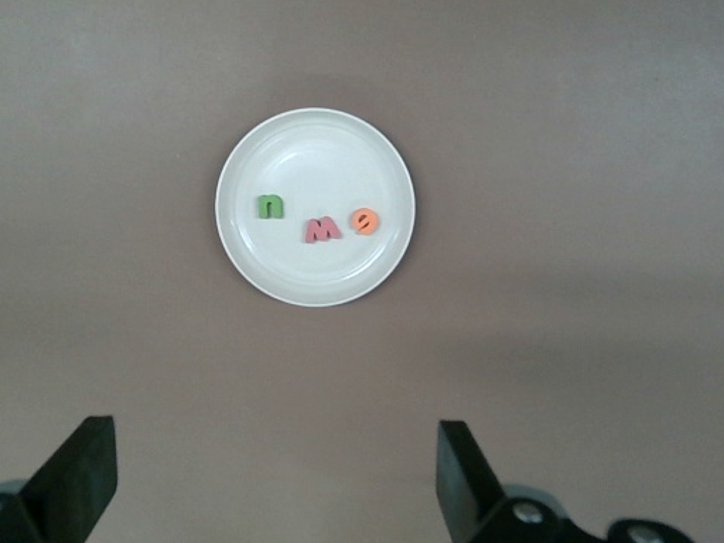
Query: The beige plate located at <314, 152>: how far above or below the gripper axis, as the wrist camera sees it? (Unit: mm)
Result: up: 95 millimetres
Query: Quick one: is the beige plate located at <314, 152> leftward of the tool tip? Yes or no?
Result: no
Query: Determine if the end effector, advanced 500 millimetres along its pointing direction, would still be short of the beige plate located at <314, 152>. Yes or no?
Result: no
